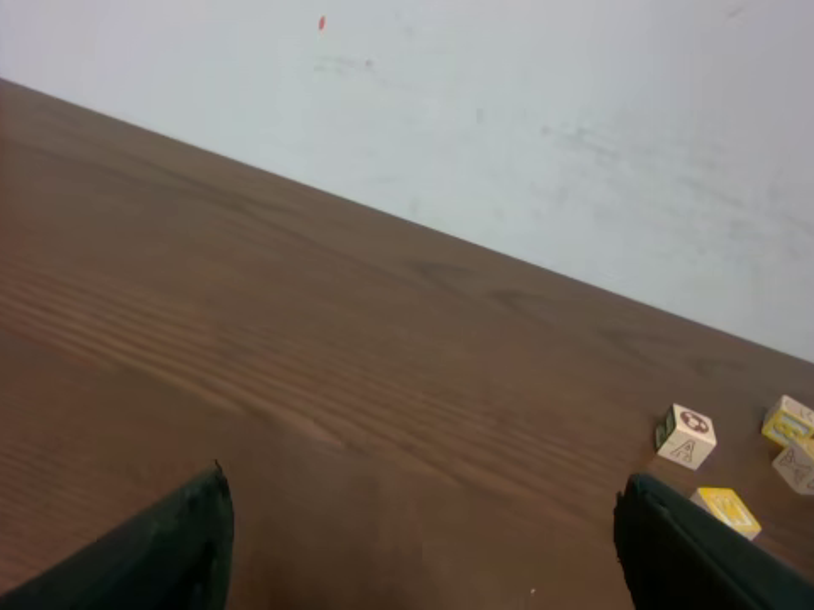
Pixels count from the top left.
Sideways adjustment for the lettered block at column 684, row 431? (Unit: cm) Positive means left.

-18.1

How far is it, along the gripper's heading, from the fingertips to the lettered block at column 684, row 431? (Unit: cm)

23.7

